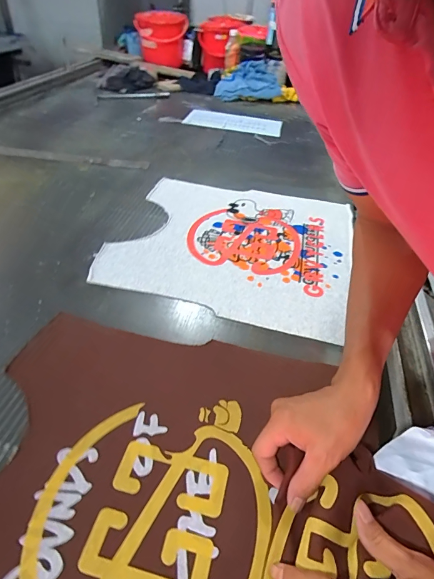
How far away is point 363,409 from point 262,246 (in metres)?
0.39

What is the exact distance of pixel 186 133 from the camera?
1.10m

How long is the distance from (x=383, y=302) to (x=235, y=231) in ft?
1.20

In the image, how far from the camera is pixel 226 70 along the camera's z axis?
4.557ft

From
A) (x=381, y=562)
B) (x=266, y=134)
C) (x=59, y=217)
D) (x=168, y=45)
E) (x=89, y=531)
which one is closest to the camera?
(x=381, y=562)

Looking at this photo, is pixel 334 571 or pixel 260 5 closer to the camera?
pixel 334 571

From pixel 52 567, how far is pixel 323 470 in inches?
10.03

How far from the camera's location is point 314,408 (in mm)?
356

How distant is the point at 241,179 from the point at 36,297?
574 mm

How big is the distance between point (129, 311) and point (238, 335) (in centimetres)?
16.8

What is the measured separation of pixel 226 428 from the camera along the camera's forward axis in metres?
0.41

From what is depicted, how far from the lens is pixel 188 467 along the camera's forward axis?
14.77 inches

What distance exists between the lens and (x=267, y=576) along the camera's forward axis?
30.9 cm

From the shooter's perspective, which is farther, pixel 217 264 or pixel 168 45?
pixel 168 45

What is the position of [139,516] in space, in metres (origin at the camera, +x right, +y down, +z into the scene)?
(-0.074, 0.218, 0.339)

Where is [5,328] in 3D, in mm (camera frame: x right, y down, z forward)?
(-301, 56, 501)

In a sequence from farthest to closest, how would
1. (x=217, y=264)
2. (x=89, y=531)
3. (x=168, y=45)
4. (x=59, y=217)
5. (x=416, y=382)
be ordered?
1. (x=168, y=45)
2. (x=59, y=217)
3. (x=217, y=264)
4. (x=416, y=382)
5. (x=89, y=531)

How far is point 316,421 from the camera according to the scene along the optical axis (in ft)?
1.14

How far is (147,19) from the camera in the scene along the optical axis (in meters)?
1.49

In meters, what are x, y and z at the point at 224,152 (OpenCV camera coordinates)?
(0.022, -0.390, 1.001)

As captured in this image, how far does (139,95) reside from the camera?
1311 millimetres

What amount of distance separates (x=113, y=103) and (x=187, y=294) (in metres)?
0.98
